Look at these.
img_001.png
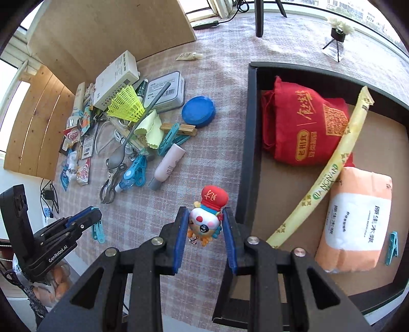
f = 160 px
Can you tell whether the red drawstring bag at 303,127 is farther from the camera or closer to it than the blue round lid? closer
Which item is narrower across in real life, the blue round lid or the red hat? red hat
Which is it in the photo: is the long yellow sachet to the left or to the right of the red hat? right
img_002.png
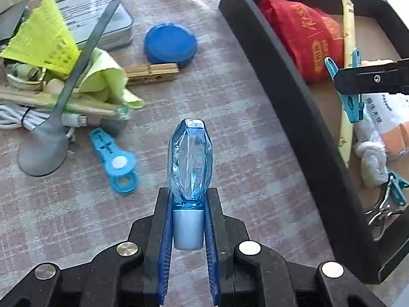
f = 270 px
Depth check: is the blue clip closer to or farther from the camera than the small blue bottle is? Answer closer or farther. farther
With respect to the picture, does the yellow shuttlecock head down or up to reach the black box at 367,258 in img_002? down
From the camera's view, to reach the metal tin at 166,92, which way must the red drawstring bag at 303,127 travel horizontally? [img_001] left
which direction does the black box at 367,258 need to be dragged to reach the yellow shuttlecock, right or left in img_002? left
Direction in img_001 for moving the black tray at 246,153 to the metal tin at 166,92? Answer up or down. up
